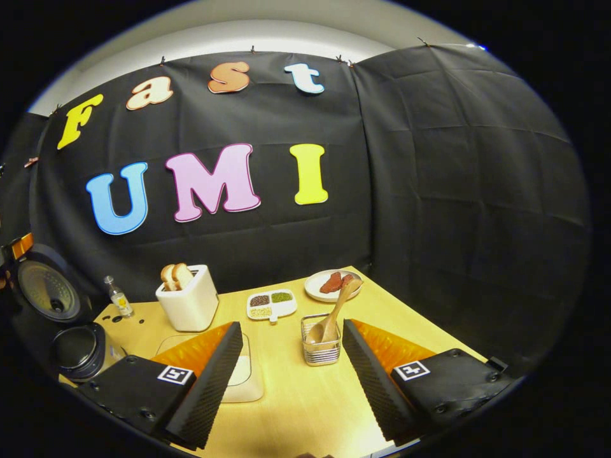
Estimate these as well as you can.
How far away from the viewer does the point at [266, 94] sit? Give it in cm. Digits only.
75.7
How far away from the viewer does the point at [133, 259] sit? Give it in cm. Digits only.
60.8
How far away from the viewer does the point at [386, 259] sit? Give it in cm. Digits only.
108.3
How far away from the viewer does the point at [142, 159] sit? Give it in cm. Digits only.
56.9
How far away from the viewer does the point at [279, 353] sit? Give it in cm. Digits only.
39.4
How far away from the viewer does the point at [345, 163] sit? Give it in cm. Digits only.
99.2
